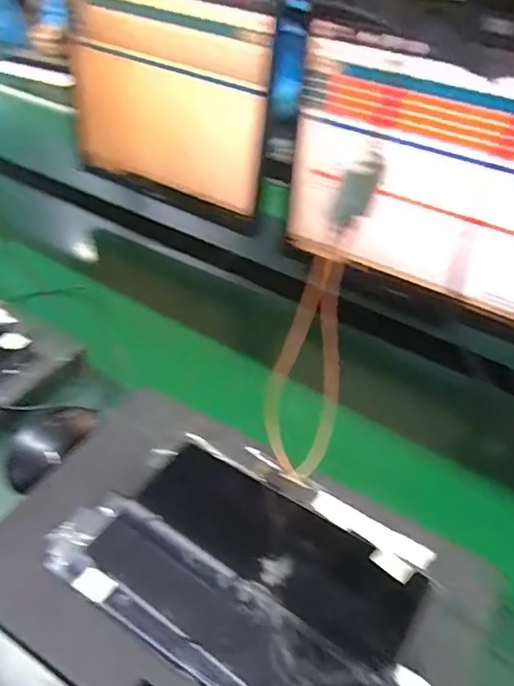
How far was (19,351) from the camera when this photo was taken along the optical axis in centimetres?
57.3

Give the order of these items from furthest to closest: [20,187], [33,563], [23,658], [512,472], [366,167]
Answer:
[20,187], [512,472], [33,563], [23,658], [366,167]

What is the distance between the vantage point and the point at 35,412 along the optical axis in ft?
1.720

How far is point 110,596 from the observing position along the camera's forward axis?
0.378m

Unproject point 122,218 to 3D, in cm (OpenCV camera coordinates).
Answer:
(-22.8, -20.3, 91.1)

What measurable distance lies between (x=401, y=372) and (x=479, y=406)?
11.7cm

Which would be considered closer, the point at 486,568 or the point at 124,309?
the point at 486,568

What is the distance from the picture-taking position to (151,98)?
44.43 inches

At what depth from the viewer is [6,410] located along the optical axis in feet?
1.721

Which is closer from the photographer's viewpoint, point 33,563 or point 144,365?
point 33,563

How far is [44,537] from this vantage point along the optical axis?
418 millimetres

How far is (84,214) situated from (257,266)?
1.030 feet

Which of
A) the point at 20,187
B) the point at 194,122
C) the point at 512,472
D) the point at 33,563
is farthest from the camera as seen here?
the point at 194,122

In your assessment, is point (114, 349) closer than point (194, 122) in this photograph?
Yes

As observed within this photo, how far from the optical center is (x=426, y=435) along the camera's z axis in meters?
0.771

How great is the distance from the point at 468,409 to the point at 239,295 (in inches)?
16.08

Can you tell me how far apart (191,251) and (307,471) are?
523 millimetres

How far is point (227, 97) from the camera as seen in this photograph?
1.177 m

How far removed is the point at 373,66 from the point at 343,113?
0.173ft

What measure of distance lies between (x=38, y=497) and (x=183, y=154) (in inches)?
39.46

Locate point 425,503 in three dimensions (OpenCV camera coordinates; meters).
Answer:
(0.183, 0.176, 0.556)

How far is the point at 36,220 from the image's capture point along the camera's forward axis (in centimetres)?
97.3

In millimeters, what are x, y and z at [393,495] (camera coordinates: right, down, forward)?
(153, 173, 575)
